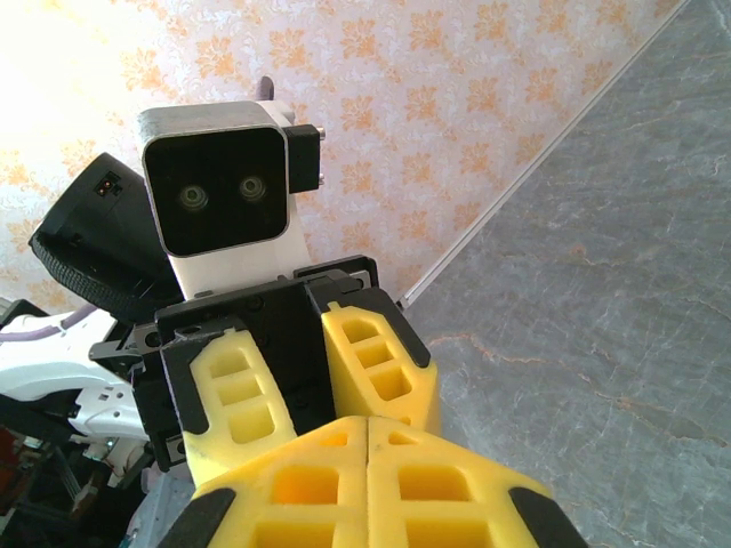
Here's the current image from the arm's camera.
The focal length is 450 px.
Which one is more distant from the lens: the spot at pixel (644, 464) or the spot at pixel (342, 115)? the spot at pixel (342, 115)
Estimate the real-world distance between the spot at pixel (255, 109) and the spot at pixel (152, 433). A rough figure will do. about 118 mm
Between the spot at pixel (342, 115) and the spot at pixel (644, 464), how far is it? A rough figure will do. about 532 mm
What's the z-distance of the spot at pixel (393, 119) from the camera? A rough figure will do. about 649 mm
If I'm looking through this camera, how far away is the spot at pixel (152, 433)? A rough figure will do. about 157 mm
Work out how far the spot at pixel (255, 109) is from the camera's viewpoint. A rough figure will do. about 147 mm
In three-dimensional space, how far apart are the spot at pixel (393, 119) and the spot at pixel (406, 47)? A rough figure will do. about 96 mm
